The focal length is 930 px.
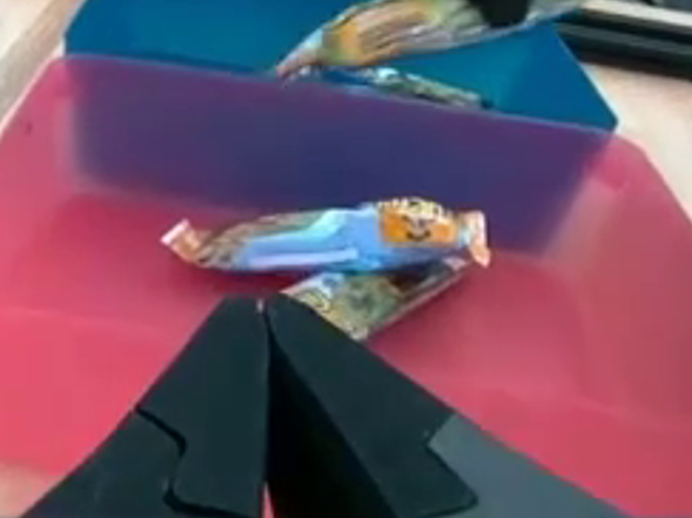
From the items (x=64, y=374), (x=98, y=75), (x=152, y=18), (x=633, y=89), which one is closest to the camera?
(x=64, y=374)

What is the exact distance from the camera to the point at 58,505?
0.060m

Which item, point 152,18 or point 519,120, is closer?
point 519,120

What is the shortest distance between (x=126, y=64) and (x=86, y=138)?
4.1cm

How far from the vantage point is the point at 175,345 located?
24.8 cm

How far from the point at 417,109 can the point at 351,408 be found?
0.343 meters

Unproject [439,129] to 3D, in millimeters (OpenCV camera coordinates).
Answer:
(39, -57, 417)

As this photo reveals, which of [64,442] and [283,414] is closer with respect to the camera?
[283,414]

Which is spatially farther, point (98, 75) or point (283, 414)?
point (98, 75)

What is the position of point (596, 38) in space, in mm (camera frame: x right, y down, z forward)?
(186, -169, 738)

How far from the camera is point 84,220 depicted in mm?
402

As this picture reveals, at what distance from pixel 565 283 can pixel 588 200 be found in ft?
0.128

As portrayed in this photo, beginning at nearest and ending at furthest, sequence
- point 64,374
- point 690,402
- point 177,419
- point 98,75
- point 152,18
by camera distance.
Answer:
point 177,419
point 64,374
point 690,402
point 98,75
point 152,18

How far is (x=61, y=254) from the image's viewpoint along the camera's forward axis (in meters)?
0.377

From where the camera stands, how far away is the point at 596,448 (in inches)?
10.75

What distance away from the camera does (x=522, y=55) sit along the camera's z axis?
0.563 meters

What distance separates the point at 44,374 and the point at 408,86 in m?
0.355

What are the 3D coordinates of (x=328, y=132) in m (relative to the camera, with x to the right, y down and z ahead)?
(-0.009, -0.057, 0.415)

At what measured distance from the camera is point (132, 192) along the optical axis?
0.425 m

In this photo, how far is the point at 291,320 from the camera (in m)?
0.098

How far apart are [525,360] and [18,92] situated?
30.2cm

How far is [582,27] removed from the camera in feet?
2.479

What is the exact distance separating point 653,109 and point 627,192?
0.935 ft
